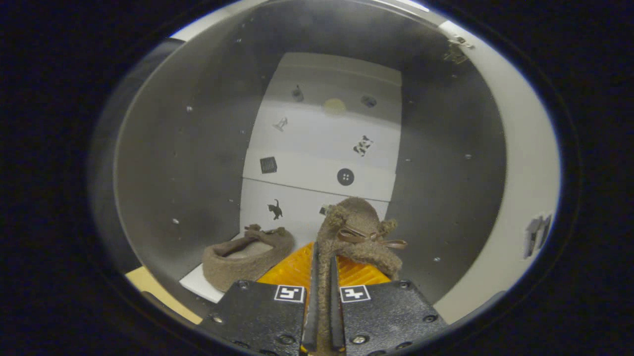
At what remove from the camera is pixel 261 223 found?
327 mm

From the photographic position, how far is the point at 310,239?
0.332 metres

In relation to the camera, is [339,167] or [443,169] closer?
[443,169]

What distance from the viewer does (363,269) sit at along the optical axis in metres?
0.088

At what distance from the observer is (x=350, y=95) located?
0.331 m

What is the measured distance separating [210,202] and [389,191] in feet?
1.191

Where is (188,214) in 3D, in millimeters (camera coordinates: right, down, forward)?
(-190, 58, 161)

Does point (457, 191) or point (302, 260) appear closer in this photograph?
point (302, 260)

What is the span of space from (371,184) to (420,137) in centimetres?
15.8

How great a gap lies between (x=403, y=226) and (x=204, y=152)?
0.369 meters

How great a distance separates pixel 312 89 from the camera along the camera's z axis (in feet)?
1.067

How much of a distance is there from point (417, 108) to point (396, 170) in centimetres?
17.6

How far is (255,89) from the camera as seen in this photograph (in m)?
0.264

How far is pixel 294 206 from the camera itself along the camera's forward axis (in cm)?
33.0

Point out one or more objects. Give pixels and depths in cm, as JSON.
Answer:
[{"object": "pale back panel", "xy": [322, 148], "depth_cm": 33.1}, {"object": "shoe cabinet", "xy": [188, 163], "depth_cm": 15.4}]

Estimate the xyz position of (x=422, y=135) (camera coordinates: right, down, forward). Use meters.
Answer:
(0.195, -0.099, 0.252)

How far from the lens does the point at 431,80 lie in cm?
19.2
